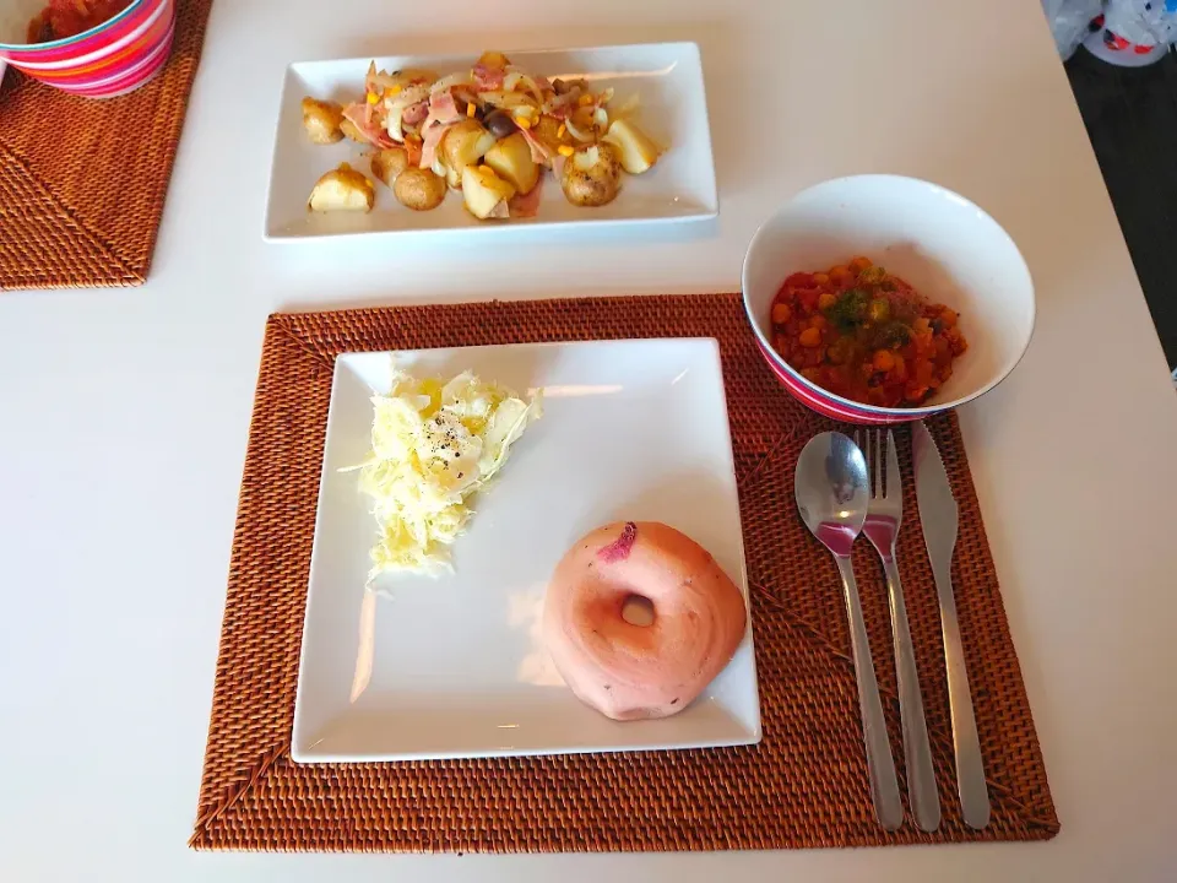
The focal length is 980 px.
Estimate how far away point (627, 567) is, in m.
0.486
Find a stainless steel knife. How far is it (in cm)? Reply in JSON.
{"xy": [955, 656], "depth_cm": 49.9}
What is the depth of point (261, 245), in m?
0.640
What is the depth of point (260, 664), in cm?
51.9
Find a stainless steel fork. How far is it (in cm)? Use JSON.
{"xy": [906, 657], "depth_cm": 49.7}
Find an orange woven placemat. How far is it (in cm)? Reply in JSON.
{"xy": [608, 785], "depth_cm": 49.1}
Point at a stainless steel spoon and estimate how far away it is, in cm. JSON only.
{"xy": [837, 531], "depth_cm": 53.0}
